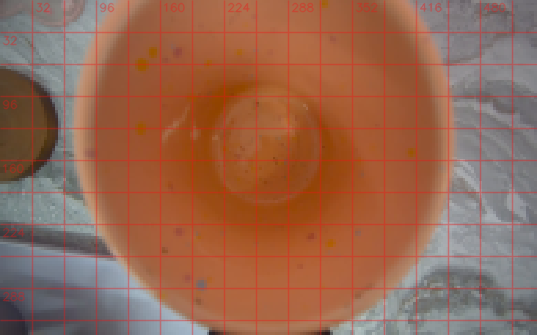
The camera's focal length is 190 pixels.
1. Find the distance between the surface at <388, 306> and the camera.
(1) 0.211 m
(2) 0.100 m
1
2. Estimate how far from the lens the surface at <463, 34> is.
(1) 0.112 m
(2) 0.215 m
2
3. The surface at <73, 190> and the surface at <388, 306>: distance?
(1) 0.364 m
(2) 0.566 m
1
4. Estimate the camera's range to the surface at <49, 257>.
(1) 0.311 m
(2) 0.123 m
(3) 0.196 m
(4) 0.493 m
3
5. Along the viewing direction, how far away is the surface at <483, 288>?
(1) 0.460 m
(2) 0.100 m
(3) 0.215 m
3
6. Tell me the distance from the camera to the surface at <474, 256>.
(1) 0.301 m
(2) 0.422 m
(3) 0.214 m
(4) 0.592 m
3
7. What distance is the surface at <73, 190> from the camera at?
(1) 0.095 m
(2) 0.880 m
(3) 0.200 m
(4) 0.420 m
3
